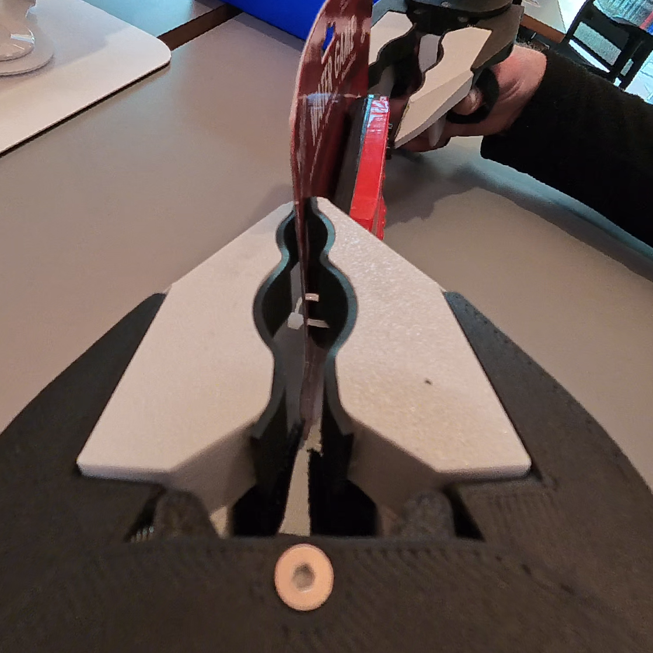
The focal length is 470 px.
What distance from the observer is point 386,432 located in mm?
71

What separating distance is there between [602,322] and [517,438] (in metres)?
0.315

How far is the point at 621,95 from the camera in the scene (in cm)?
36.2

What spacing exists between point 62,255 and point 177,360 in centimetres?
17.4

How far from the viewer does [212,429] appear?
0.234ft

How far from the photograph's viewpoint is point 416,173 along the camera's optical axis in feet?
1.221

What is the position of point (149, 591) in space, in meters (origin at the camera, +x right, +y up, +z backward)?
(-0.018, -0.026, -0.053)

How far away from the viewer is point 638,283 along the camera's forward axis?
0.388m

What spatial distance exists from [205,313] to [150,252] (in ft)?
0.541

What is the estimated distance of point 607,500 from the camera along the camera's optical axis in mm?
66

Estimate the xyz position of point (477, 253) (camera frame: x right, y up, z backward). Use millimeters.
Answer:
(107, 54, -336)

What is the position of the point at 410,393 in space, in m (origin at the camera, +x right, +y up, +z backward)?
(0.013, -0.010, -0.077)

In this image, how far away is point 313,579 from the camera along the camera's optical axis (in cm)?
5.6

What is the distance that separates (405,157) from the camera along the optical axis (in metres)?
0.384

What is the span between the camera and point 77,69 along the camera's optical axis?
291mm

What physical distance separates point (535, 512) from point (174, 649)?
0.143 ft

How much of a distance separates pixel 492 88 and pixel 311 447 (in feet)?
0.845
